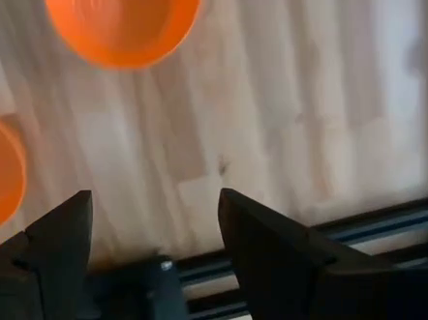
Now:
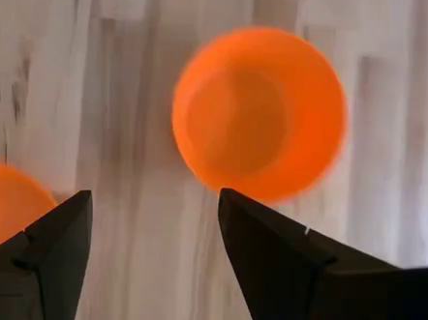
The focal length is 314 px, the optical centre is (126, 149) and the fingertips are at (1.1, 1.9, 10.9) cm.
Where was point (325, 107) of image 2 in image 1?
out of view
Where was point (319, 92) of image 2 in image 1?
out of view
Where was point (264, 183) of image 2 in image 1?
[163, 42]
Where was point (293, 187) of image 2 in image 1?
[180, 36]
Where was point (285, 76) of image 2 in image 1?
out of view
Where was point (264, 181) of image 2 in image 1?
[162, 40]
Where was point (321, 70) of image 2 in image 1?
out of view
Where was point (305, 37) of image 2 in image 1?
out of view
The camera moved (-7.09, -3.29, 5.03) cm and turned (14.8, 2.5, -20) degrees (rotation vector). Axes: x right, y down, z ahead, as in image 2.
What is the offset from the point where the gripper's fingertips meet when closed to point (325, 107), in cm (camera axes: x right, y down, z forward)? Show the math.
Same point in image 1: out of view, so can't triangulate
Depth by eye ≈ 21.8 cm
Right of the camera ≈ 14.0 cm
Down from the camera ≈ -2.9 cm
Offset = (right, down, depth) − fingertips = (14.0, -2.9, 21.8) − (1.1, 1.9, 10.9) = (12.9, -4.8, 10.9) cm
Between the fingers? no
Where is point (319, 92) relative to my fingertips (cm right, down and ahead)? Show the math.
Same point in image 1: out of view, so can't triangulate
Depth by eye ≈ 22.0 cm
Right of the camera = (x − centre x) × depth ÷ focal length = (319 − 126) × 22.0 ÷ 314 = 13.5 cm
Down from the camera = (y − centre y) × depth ÷ focal length = (92 − 149) × 22.0 ÷ 314 = -4.0 cm
Offset = (right, down, depth) − fingertips = (13.5, -4.0, 22.0) − (1.1, 1.9, 10.9) = (12.4, -5.9, 11.1) cm
Between the fingers? no
